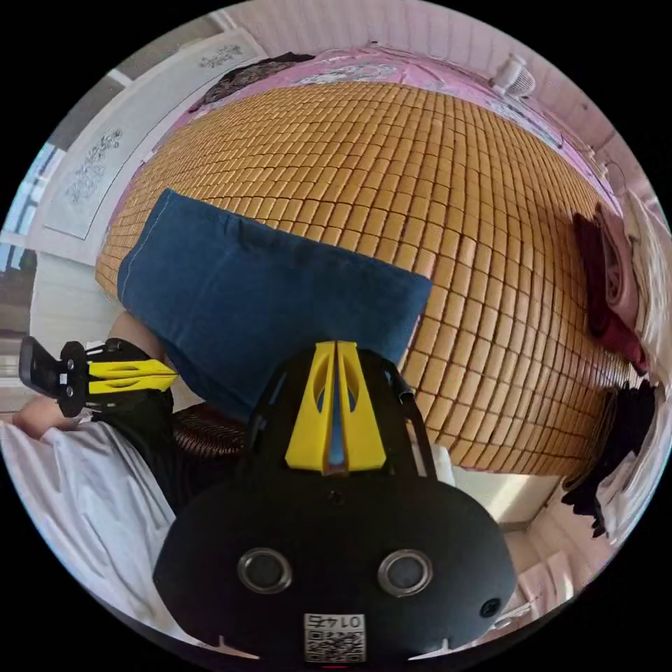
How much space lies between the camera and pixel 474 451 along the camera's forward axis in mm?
170

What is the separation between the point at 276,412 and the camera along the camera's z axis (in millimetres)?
74

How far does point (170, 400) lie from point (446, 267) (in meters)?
0.520

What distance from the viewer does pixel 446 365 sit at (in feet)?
0.593

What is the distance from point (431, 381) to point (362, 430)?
0.465ft

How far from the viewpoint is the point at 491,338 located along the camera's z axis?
0.171m

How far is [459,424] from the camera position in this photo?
0.175 m

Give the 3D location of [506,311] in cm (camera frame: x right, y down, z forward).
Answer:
(18.6, -3.4, 16.8)

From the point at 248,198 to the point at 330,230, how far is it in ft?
0.504

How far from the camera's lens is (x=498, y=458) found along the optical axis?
0.164 meters

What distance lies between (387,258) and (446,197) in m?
0.124

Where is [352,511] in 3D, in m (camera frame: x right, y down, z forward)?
(0.004, 0.044, 0.040)

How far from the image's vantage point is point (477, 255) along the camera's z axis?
17.4 centimetres

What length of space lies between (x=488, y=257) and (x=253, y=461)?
10.60 inches

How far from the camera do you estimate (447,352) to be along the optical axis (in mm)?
180

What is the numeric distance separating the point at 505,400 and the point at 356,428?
0.680ft

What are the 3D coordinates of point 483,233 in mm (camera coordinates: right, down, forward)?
(171, -130, 173)

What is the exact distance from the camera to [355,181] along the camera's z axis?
203 millimetres
